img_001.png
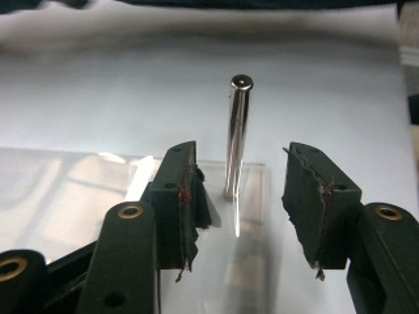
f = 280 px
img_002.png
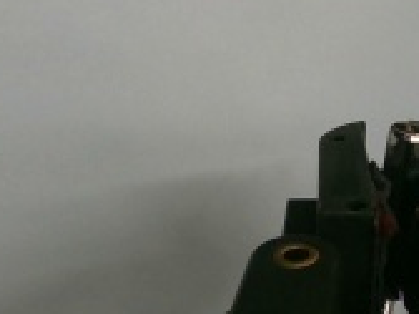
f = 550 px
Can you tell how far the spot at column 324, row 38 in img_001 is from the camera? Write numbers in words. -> twenty centimetres
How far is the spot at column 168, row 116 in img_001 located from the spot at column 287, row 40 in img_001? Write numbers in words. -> eleven centimetres
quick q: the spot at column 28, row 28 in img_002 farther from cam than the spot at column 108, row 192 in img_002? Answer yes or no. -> yes
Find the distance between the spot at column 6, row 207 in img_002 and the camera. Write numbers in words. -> thirteen centimetres
